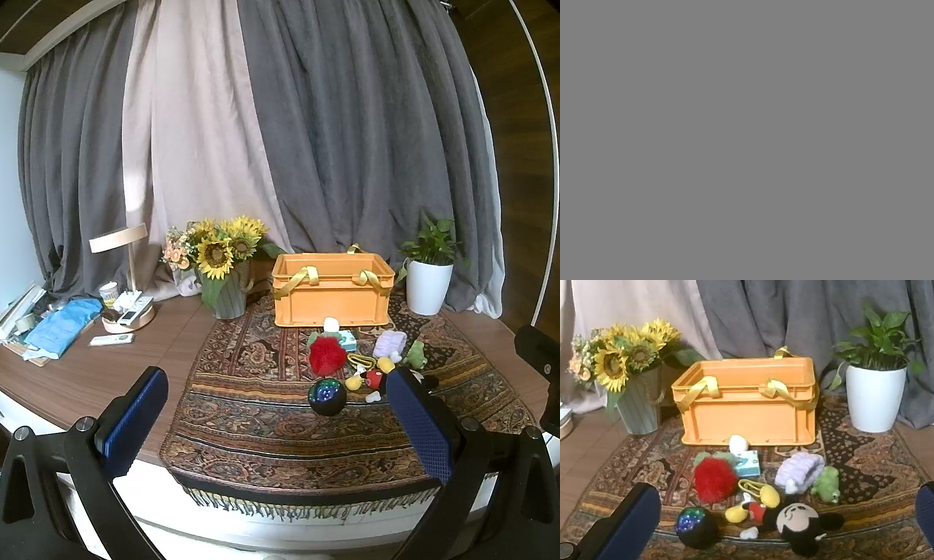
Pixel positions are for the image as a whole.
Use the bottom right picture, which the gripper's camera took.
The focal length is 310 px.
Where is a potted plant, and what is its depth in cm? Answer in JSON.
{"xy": [877, 390], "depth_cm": 62.9}
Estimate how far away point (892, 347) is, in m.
0.609
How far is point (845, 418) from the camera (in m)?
0.751
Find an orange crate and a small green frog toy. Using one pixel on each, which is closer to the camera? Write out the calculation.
Orange crate: pixel (749, 405), depth ≈ 61.3 cm
Small green frog toy: pixel (826, 484), depth ≈ 47.0 cm
Depths: 47.0 < 61.3
Closer to the camera: small green frog toy
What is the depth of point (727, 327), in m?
0.770
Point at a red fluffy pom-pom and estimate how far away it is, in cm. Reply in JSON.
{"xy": [715, 478], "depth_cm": 47.5}
